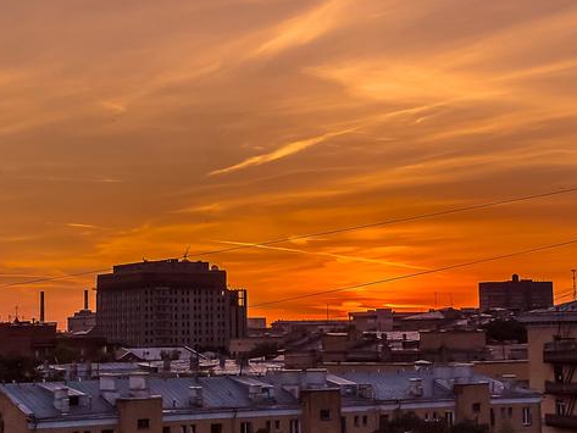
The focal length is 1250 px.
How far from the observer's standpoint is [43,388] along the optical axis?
239 ft

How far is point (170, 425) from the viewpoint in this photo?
242 feet

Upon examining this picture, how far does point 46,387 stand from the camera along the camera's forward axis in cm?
7295

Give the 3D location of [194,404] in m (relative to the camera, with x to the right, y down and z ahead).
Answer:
(-5.76, 11.52, 76.62)

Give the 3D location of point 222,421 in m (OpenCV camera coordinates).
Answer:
(-4.05, 12.60, 76.90)

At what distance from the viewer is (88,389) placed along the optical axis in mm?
74370

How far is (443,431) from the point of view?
250ft

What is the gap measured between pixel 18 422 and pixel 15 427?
518 mm

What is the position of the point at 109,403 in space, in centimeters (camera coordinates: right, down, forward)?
(-1044, 1087, 7271)

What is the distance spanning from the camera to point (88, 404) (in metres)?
71.8

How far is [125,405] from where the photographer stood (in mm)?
71232

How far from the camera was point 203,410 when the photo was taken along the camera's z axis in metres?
76.1

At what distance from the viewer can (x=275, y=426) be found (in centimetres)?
7921
